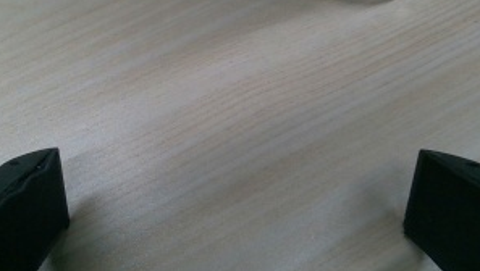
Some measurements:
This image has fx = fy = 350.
The spot at x=49, y=54 — depth (centimeters)? Leave out the unit.
12.3
Less than 9 cm between the lens and the spot at x=9, y=182?
Yes
Estimate the real-world distance between the spot at x=29, y=97 and the spot at x=114, y=110. (in centimeters) Leave out the unit.
3.0
What's farther from the viewpoint: the spot at x=29, y=97 or the spot at x=13, y=178?
spot at x=29, y=97
From the spot at x=49, y=54, how far is the spot at x=9, y=182 (centimeters)? Leave out the unit.
7.5
Is the spot at x=241, y=210 farther from the camera than the spot at x=438, y=72, or is it the other way around?
spot at x=438, y=72
Between the spot at x=438, y=72 and the spot at x=241, y=210, what's the distance (centimeters)? Leave out the unit.
8.8
